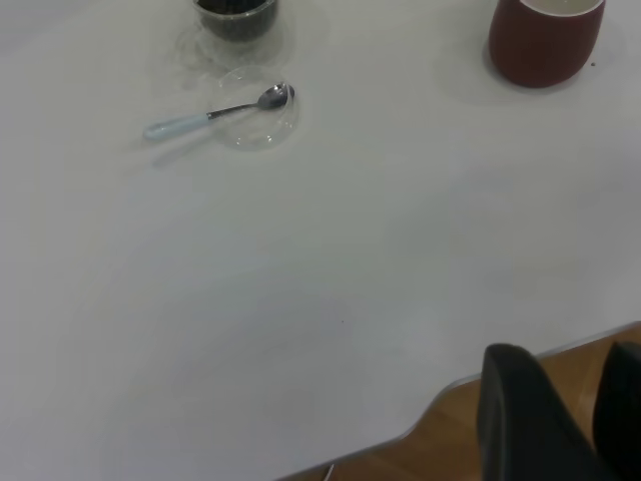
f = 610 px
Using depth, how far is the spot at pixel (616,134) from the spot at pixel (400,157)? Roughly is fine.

8 inches.

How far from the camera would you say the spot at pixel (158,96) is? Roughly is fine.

24 inches.

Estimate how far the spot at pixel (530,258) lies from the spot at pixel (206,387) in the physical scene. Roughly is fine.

11 inches.

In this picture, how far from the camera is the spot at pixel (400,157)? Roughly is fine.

22 inches.

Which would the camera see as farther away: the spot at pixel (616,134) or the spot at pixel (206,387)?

The spot at pixel (616,134).

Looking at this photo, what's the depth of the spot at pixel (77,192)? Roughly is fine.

22 inches.

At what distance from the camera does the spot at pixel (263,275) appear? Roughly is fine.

20 inches.

